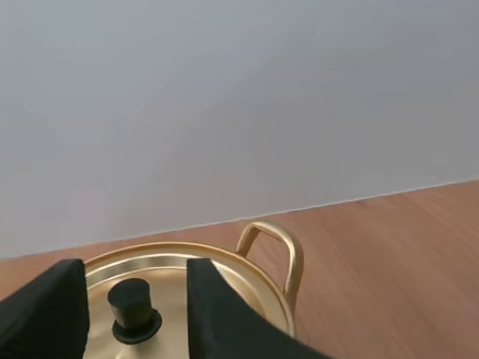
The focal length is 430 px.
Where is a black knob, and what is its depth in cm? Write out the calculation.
Location: (137, 322)
Edges: (121, 282), (142, 340)
Apparent span = sqrt((142 - 121)^2 + (340 - 282)^2) = 62 px
Actual span ≈ 3.1 cm
Distance = focal length * actual span / apparent span = 430 * 3.1 / 62 = 21.5 cm
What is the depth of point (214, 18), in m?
0.368
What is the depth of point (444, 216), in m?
0.401
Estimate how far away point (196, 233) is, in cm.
44.1
